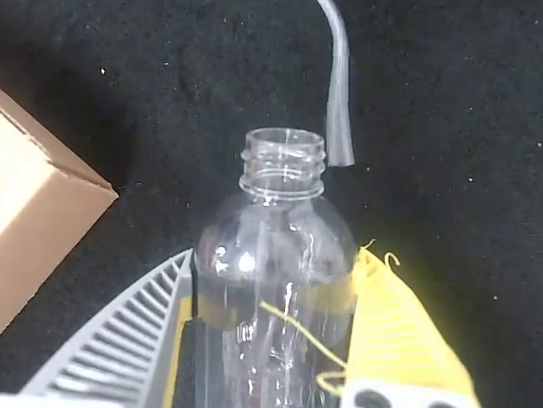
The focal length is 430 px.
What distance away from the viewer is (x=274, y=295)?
10.3 cm

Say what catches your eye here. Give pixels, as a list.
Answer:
- clear plastic bottle [282, 199]

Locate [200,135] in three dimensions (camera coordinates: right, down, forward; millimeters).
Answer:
(-32, -31, 196)

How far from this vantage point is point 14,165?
0.185 meters

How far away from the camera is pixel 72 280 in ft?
0.602

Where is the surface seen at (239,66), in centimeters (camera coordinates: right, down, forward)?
(-1.5, -6.3, 20.0)

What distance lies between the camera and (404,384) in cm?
8.4

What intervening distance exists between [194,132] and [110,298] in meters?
0.082

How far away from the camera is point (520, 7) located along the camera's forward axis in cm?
19.7

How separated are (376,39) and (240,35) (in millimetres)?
62

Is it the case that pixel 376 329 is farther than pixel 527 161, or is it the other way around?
pixel 527 161

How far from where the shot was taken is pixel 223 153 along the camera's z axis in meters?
0.194

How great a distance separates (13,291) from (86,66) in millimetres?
109

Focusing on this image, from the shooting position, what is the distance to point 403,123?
189 millimetres

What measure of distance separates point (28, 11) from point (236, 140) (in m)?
0.127

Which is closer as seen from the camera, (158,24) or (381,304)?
(381,304)

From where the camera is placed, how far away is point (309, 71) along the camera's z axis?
197mm
